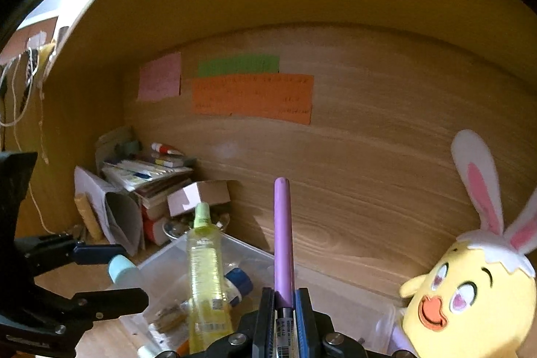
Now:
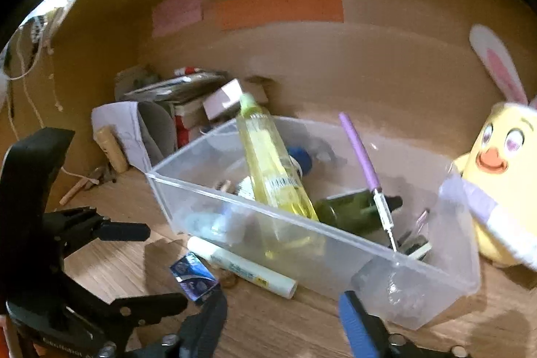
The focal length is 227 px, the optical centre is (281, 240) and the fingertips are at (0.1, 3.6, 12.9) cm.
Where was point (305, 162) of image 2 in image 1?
[245, 286]
